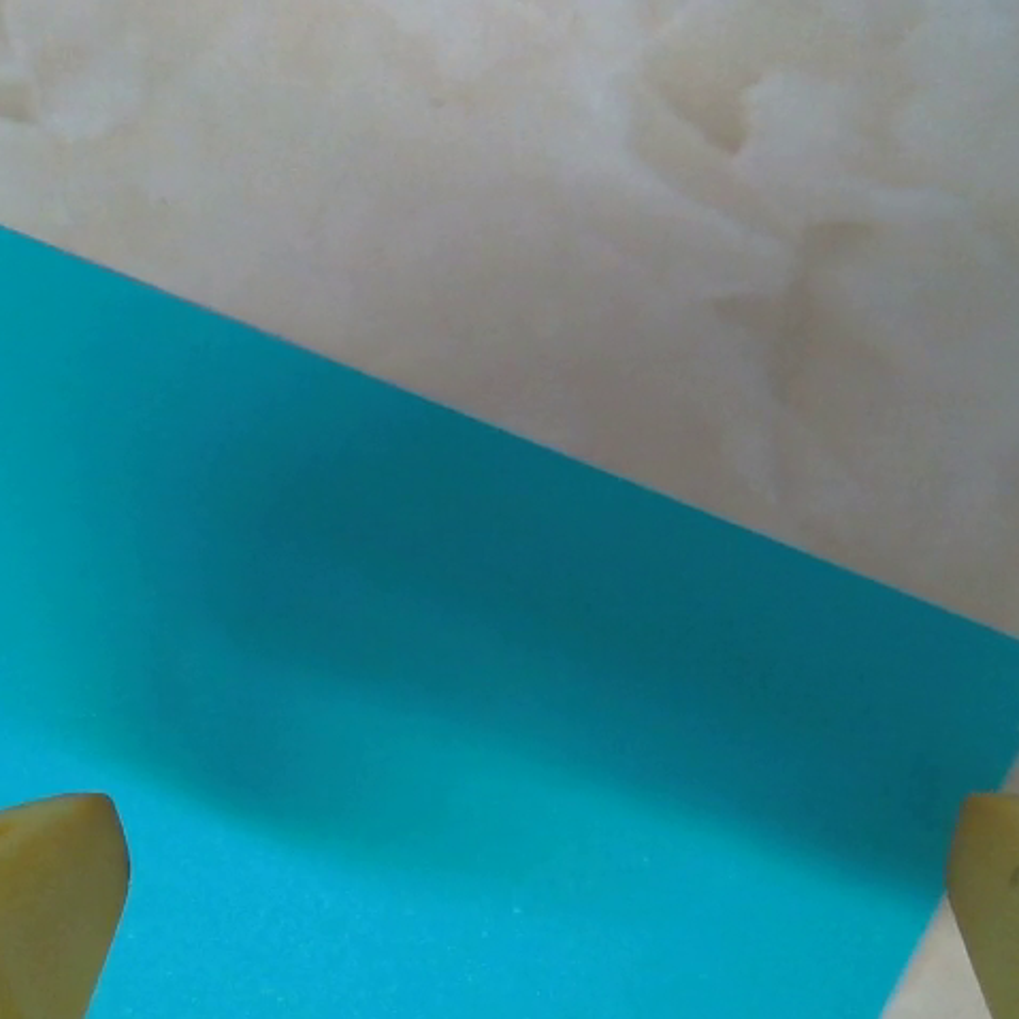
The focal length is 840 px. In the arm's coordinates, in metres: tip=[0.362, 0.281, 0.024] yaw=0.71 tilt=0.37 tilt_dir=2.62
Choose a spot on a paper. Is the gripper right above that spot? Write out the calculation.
Paper: at (384, 728)
Going straight down, the gripper lands at: (552, 786)
Gap right in the image ~ -0.022 m
Gap up in the image ~ 0.007 m
Image right, in the arm's axes = (cos(yaw), sin(yaw)) = (cos(0.71), sin(0.71)) = (0.758, 0.652)
Image up, in the arm's axes = (-sin(yaw), cos(yaw)) = (-0.652, 0.758)
Move = gap right * image right + gap up * image up = -0.022 * (0.758, 0.652) + 0.007 * (-0.652, 0.758) = (-0.021, -0.009) m
Goal = tip + move = (0.362, 0.281) + (-0.021, -0.009) = (0.341, 0.272) m
Distance to move = sqrt((-0.021)**2 + (-0.009)**2) = 0.023 m
Lined up (within 0.02 m)? 0.023 >= 0.02, so no
